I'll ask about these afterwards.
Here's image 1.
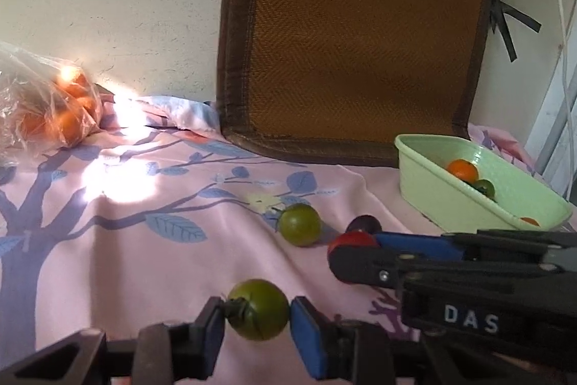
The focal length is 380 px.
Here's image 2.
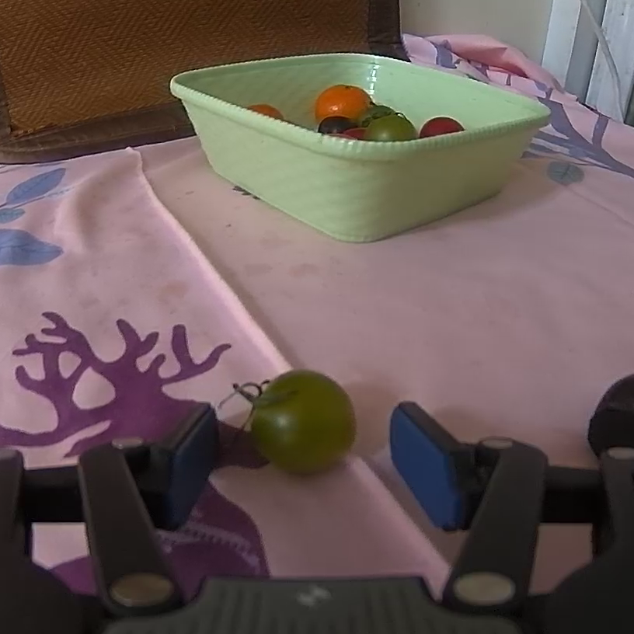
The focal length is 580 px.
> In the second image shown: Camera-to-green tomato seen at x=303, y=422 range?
Approx. 14.0 cm.
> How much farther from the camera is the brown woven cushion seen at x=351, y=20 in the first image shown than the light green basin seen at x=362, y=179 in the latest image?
15.2 cm.
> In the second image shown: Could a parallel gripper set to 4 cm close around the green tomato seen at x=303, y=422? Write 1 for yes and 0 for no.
1
